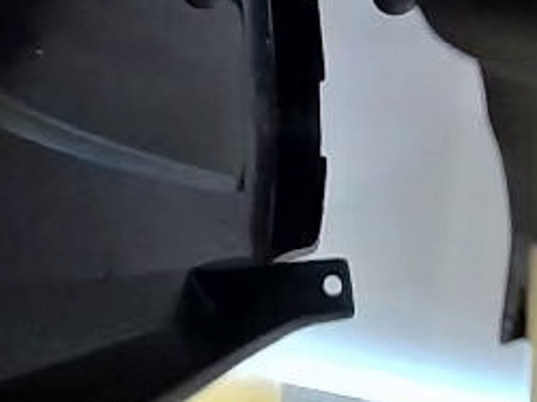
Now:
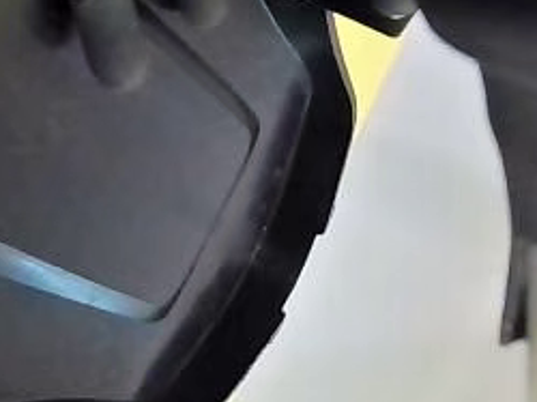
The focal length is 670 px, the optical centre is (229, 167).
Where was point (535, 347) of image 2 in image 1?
on the gripper
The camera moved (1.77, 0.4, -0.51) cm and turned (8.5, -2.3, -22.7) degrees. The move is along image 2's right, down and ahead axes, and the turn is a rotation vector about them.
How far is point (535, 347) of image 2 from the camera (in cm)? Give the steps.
Match in image 1: it moves with the camera, so can't triangulate
Depth ~ 8.1 cm
